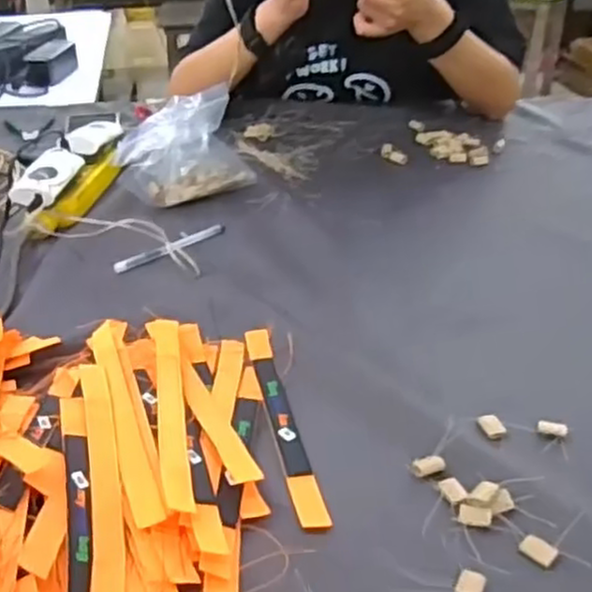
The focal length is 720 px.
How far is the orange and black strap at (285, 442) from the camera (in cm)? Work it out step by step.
Endpoints: (251, 331), (319, 533)
True size: about 16.7 cm
Size in pixels = sqrt((319 - 251)^2 + (533 - 331)^2) = 213 px
Distance = focal length * true size / size in pixels = 720 * 16.7 / 213 = 56.5 cm
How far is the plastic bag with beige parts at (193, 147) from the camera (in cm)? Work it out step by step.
Endpoints: (130, 186), (238, 152)
True size: about 13.6 cm
Size in pixels = sqrt((238 - 130)^2 + (186 - 152)^2) = 113 px
Distance = focal length * true size / size in pixels = 720 * 13.6 / 113 = 86.7 cm
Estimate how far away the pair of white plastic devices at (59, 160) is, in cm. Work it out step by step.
Endpoints: (16, 207), (108, 119)
True size: about 15.3 cm
Size in pixels = sqrt((108 - 16)^2 + (207 - 119)^2) = 127 px
Distance = focal length * true size / size in pixels = 720 * 15.3 / 127 = 86.7 cm
